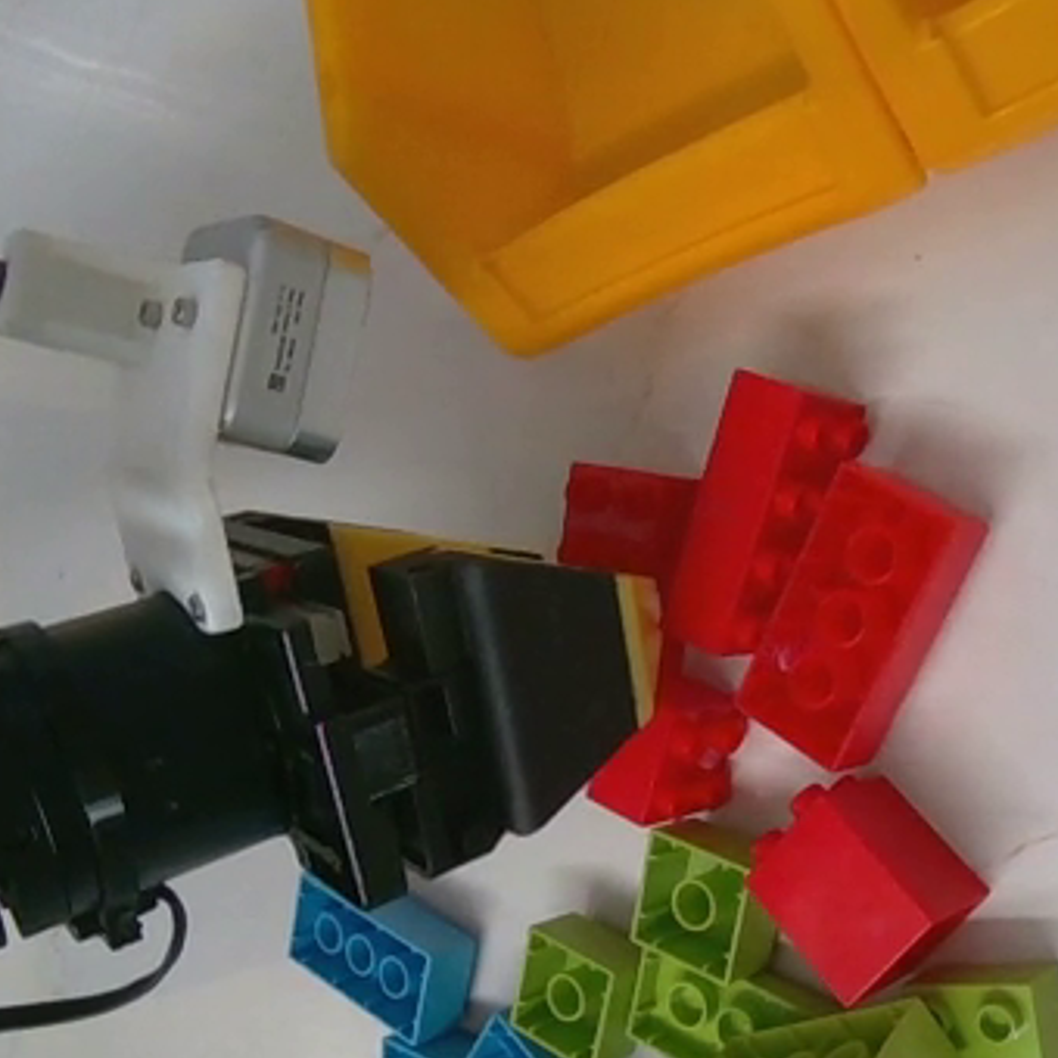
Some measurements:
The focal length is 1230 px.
If the red lego at [860, 879] were packed so it is in the same image column as the small square light blue brick at [396, 963], would that mean pushing it left? Return JSON.
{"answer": "yes"}
If the small square light blue brick at [396, 963] were knocked directly away from the red lego at [860, 879], would it slide toward the right or left edge of the picture? Return JSON.
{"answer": "left"}
